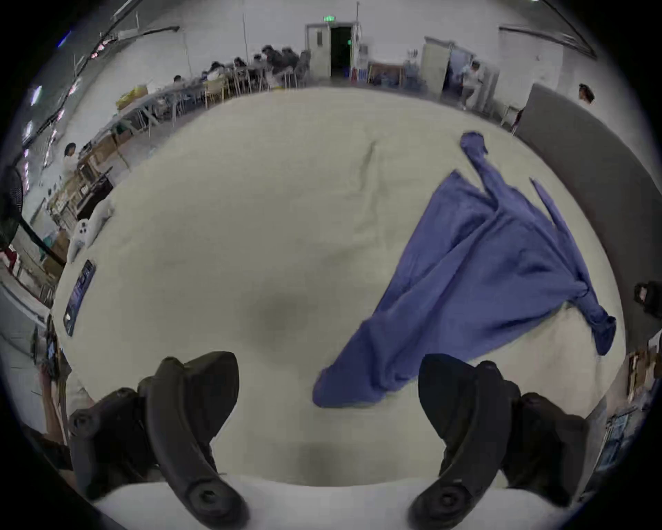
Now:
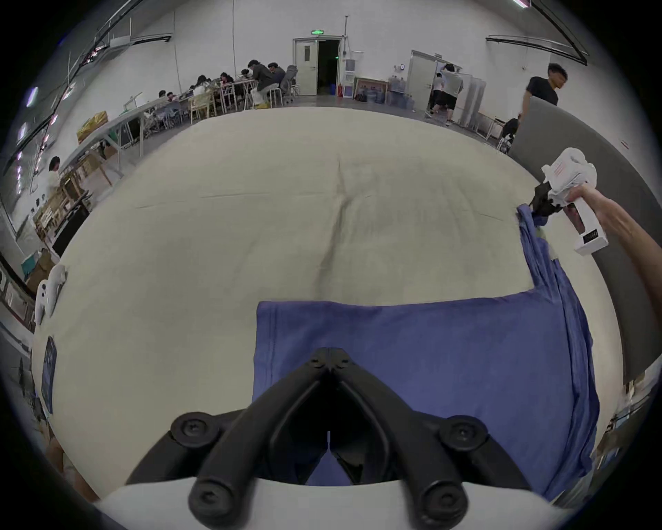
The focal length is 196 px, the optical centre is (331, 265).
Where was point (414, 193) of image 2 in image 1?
[424, 139]
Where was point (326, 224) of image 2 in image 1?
[364, 145]
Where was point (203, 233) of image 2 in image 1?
[273, 147]
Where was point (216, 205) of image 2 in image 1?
[277, 135]
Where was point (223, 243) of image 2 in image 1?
[291, 151]
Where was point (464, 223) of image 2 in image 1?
[461, 159]
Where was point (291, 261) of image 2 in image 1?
[344, 158]
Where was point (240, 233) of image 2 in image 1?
[304, 146]
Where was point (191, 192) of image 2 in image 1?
[250, 131]
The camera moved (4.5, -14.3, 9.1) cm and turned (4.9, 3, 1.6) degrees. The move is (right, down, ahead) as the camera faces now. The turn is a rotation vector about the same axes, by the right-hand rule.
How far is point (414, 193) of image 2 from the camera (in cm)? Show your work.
Same point in image 1: (424, 139)
Lens distortion: too large to triangulate
Depth ≈ 30.4 cm
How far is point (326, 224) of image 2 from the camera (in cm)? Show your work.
Same point in image 1: (364, 145)
Lens distortion: too large to triangulate
Depth ≈ 24.5 cm
